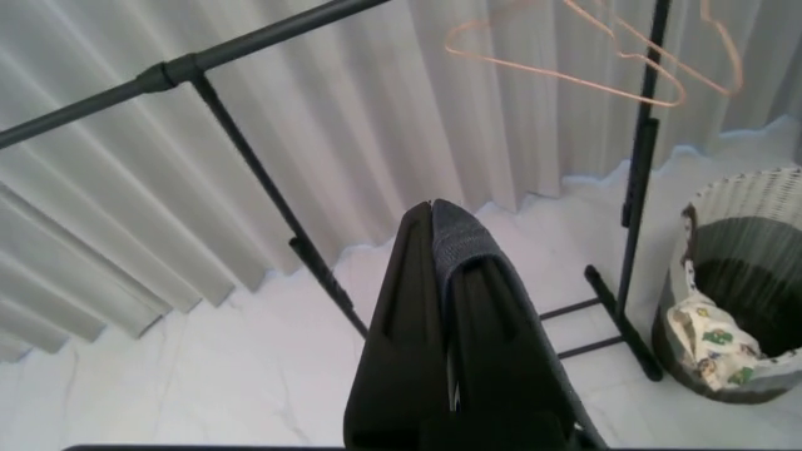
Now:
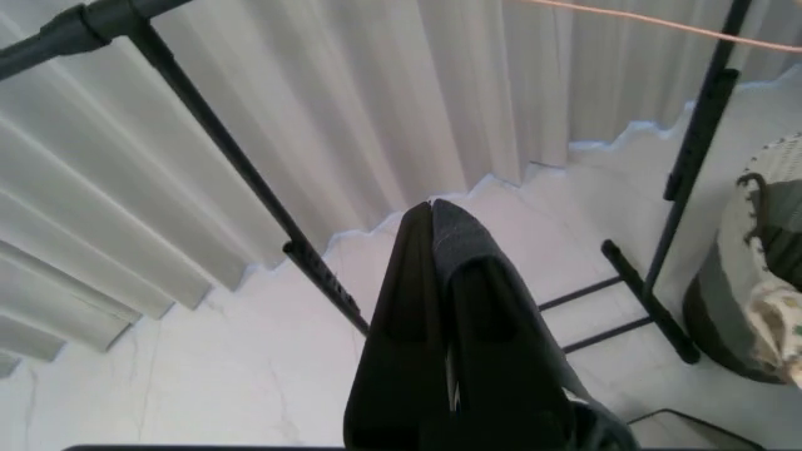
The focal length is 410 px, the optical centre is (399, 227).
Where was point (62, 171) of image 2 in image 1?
[122, 176]
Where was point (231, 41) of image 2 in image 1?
[266, 78]
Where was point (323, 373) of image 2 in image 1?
[324, 370]
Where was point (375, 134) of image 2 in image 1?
[384, 160]
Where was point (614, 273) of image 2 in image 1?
[593, 295]
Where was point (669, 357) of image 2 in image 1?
[635, 374]
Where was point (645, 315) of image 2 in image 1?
[617, 334]
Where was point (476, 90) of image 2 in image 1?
[475, 126]
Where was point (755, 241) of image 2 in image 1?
[688, 263]
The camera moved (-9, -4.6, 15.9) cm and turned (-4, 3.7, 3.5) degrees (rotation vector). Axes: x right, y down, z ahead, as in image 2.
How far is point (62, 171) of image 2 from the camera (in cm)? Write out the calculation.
In image 1: (122, 176)
Lens distortion: small
Corrected for the turn = (122, 176) rotated by (4, -3.7, -3.5) degrees = (75, 162)
Shift in x = 75 - 62 = 13 px
Pixels from centre = 75 - 399 = -324 px
Depth = (focal length * move right - pixels from centre * move ahead) / shift = (410 * (-9) - (-324) * 15.9) / 13 = (-3690 - (-5151.6)) / 13 = 1461.6 / 13 = 112.4 cm
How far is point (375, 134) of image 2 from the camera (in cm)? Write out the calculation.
In image 1: (384, 160)
Lens distortion: small
Corrected for the turn = (384, 160) rotated by (4, -3.7, -3.5) degrees = (352, 132)
Shift in x = 352 - 375 = -23 px
Pixels from centre = 352 - 399 = -47 px
Depth = (focal length * move right - pixels from centre * move ahead) / shift = (410 * (-9) - (-47) * 15.9) / (-23) = (-3690 - (-747.3)) / (-23) = -2942.7 / (-23) = 127.9 cm
